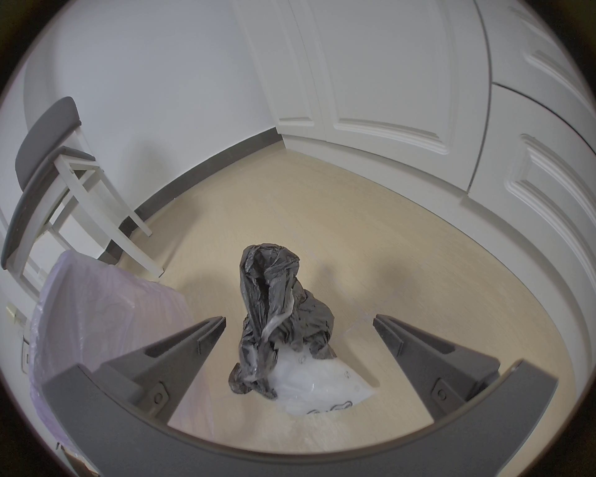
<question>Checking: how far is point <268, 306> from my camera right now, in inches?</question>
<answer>Estimated at 3.9 inches.</answer>
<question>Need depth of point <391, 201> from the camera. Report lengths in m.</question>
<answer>Somewhere near 0.335 meters.</answer>
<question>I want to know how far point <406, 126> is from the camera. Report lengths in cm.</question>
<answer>Approximately 21.8 centimeters.</answer>
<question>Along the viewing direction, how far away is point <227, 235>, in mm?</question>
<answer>Close to 404 millimeters.</answer>
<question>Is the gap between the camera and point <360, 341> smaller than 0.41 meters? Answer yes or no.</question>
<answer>yes</answer>
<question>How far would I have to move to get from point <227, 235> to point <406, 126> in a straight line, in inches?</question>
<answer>Best guess: 18.3 inches.</answer>
